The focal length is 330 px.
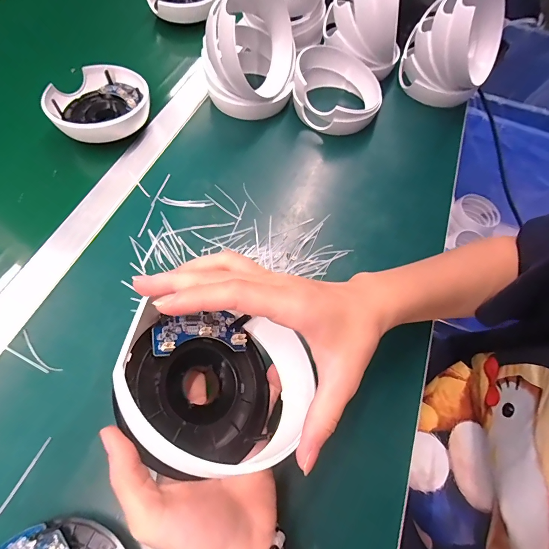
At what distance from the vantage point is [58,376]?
10.79 inches

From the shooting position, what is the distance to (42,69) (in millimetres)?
879

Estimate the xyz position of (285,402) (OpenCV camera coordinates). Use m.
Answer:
(0.007, 0.083, 0.213)

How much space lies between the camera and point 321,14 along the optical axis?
47.1cm

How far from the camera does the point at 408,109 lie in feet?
1.59

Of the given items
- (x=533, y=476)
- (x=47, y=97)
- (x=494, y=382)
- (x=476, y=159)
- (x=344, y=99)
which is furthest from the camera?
(x=476, y=159)

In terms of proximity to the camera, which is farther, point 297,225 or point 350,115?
point 350,115

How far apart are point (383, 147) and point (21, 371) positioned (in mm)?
467

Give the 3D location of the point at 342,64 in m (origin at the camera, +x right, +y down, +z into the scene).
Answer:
(0.094, -0.290, 0.455)

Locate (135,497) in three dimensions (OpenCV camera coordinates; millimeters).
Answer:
(-69, 110, 163)

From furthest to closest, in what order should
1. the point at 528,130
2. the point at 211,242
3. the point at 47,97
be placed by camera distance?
the point at 528,130
the point at 47,97
the point at 211,242

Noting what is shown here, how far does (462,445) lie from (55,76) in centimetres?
120.1

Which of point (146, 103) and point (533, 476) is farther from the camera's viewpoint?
point (146, 103)

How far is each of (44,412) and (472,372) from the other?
15.22 inches

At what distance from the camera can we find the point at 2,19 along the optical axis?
78.4cm

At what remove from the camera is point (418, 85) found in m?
0.46

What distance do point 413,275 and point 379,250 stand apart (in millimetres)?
98

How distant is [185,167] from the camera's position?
1.282ft

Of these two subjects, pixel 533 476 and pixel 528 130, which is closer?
pixel 533 476

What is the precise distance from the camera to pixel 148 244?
13.38 inches

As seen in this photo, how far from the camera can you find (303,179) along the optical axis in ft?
1.30

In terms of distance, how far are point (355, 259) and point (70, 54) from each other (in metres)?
1.00

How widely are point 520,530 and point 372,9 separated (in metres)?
0.53
